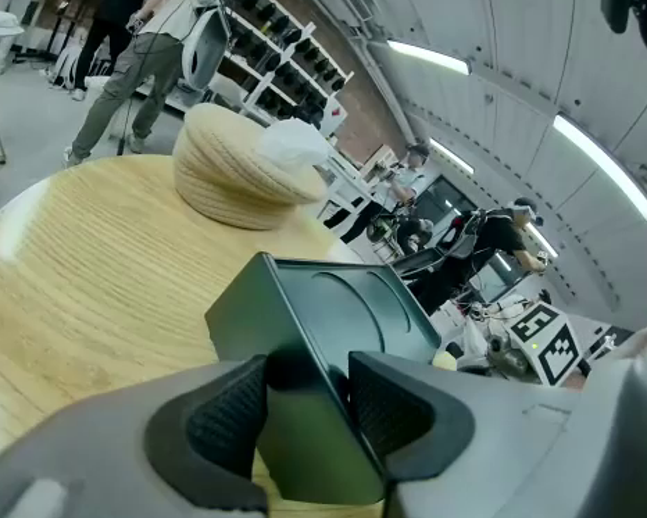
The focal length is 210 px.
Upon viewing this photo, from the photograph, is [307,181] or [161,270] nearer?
[161,270]

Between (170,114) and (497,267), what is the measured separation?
730.0cm

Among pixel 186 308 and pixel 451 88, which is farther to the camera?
pixel 451 88

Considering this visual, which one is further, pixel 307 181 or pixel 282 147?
pixel 307 181

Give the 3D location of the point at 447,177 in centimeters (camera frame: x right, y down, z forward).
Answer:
(352.1, -227.1, 525.7)

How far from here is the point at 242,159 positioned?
6.95 inches

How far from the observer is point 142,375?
0.300 feet

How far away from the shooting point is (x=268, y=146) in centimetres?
22.8

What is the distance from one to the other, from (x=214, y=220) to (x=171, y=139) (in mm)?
2273

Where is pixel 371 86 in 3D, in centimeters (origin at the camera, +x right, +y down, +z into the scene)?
(106.0, -355.3, 356.8)

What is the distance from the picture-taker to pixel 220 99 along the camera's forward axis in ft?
4.124

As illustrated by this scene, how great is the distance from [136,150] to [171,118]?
111.2 cm

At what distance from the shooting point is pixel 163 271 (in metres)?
0.143

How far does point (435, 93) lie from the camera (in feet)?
9.875

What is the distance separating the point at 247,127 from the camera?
24.0 cm

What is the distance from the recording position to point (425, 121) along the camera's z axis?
3.949 m

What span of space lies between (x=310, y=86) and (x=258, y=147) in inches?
134.14

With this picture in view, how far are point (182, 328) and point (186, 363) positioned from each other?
1.03 inches

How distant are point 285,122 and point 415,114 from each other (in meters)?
5.360

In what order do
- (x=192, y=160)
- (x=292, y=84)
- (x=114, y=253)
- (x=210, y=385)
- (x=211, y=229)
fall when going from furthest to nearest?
(x=292, y=84)
(x=211, y=229)
(x=192, y=160)
(x=114, y=253)
(x=210, y=385)

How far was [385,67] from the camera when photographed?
3325 mm

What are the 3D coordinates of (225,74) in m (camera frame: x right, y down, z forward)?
(-1.233, -2.437, 2.006)

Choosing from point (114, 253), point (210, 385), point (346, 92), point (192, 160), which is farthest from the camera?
point (346, 92)
